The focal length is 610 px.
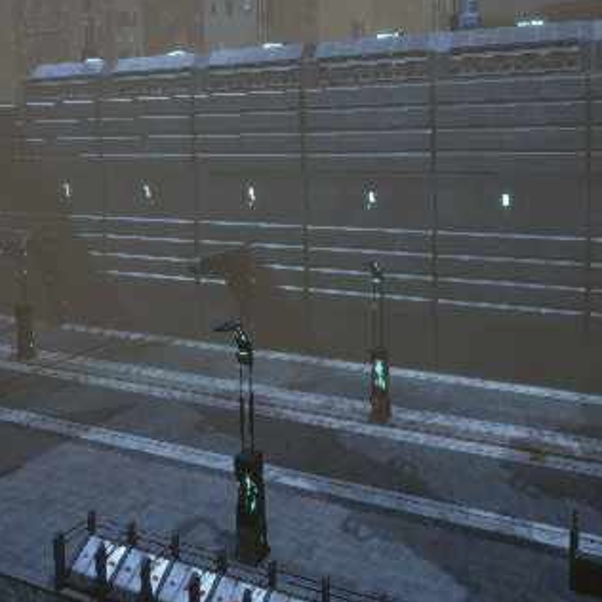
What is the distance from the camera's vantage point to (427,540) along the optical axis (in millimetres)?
15823

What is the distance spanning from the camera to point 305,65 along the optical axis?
2574 cm

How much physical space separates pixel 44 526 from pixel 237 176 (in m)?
15.9

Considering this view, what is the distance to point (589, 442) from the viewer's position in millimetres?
19403

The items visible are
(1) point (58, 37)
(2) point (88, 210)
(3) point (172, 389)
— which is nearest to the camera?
(3) point (172, 389)

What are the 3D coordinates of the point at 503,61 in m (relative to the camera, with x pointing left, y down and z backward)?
(-7.82, -9.21, -21.45)

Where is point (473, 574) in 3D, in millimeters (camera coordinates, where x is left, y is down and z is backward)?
(-3939, 5876, -14552)

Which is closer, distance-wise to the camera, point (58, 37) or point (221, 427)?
point (221, 427)

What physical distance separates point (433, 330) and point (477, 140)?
26.6 ft

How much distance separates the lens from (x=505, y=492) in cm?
1735

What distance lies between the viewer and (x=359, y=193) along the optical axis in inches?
1012

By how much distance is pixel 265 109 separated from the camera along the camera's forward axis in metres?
26.8

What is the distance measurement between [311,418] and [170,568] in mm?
8689

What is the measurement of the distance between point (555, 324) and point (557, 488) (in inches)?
287

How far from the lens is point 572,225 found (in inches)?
849

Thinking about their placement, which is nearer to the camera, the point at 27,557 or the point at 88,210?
the point at 27,557

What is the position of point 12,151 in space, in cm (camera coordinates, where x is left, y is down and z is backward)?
(1572, -862, -3549)

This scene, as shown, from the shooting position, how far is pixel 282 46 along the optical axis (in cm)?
2673

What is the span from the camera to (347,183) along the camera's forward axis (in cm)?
2587

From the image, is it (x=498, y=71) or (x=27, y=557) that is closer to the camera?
(x=27, y=557)

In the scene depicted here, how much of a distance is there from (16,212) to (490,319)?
27234 mm

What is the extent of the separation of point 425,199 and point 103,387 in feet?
48.8

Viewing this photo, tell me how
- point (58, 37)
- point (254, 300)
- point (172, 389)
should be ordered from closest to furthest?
1. point (172, 389)
2. point (254, 300)
3. point (58, 37)
